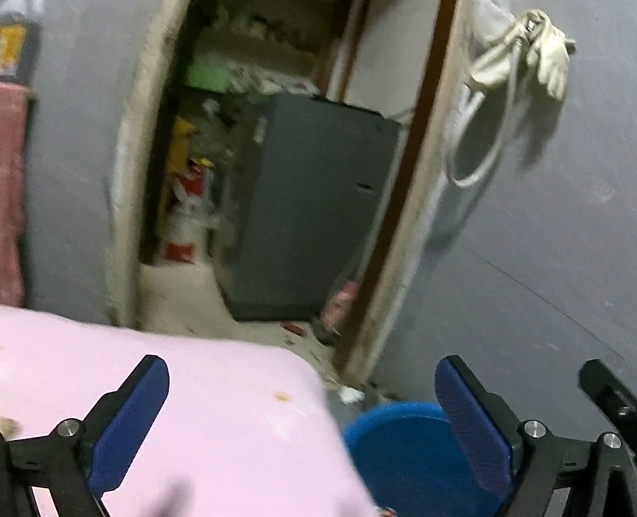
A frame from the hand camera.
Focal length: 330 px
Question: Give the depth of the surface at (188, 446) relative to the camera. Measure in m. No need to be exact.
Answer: 0.19 m

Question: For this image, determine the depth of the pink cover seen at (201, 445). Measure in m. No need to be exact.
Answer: 0.19 m

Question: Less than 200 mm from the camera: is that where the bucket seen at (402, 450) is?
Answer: no

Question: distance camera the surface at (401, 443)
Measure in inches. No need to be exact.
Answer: 17 in

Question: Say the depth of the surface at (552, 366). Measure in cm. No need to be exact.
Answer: 55 cm

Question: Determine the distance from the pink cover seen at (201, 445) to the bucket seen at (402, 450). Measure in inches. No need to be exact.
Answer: 14 in

